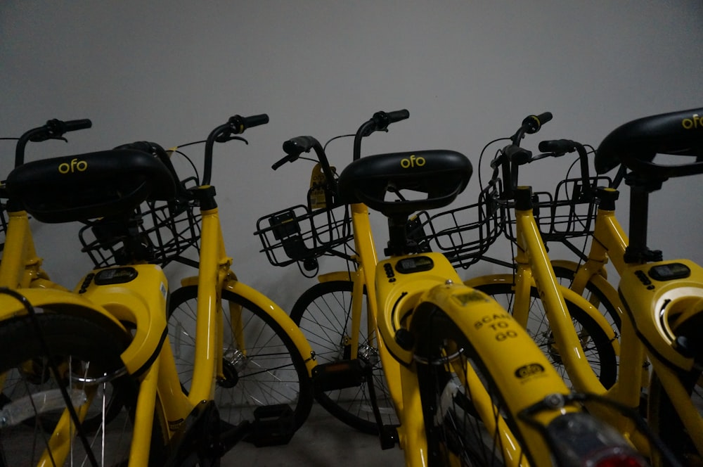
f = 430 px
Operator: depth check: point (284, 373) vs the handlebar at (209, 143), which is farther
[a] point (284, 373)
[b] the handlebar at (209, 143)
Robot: [a]
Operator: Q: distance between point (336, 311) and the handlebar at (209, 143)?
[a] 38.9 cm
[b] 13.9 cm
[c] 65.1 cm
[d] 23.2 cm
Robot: [c]
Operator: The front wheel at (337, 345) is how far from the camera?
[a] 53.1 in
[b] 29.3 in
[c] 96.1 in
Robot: [a]
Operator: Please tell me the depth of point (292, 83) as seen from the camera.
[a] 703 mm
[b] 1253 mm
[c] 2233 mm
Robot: [b]
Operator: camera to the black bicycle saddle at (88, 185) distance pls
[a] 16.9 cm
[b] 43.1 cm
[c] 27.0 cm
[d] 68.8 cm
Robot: [d]
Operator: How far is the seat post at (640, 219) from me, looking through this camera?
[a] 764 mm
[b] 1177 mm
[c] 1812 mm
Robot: [a]
